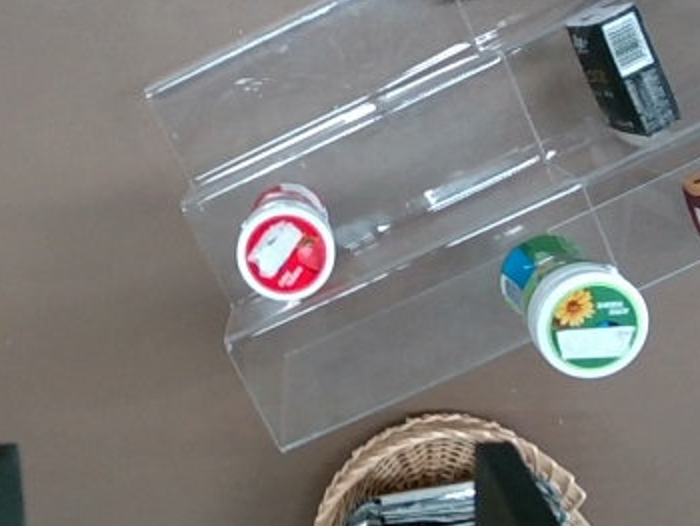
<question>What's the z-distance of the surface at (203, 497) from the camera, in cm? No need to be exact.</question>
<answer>Approx. 63 centimeters</answer>
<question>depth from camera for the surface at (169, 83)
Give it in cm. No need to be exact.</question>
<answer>Approx. 54 centimeters</answer>
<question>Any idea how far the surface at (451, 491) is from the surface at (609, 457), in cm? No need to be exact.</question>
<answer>Approx. 14 centimeters</answer>
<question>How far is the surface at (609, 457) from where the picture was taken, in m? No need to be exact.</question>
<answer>Approx. 0.64 meters</answer>
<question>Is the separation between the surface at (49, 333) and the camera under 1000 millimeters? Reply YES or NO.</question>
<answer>YES</answer>
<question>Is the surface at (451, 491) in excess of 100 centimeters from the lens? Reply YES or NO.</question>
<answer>NO</answer>
